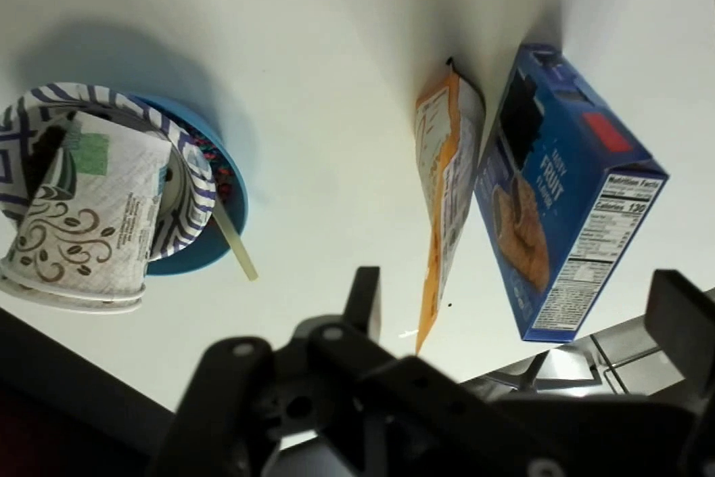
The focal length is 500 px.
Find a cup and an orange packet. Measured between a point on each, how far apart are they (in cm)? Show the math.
Cup: pixel (78, 254), depth: about 31.9 cm
Orange packet: pixel (451, 109), depth: about 36.9 cm
Difference across the image: about 26.5 cm
Depth difference = 36.9 - 31.9 = 5.0 cm
Total distance = sqrt(difference across the image^2 + depth difference^2) = sqrt(26.5^2 + 5.0^2) = 27.0 cm
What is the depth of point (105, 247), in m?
0.329
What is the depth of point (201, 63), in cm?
39.9
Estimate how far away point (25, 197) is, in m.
0.367
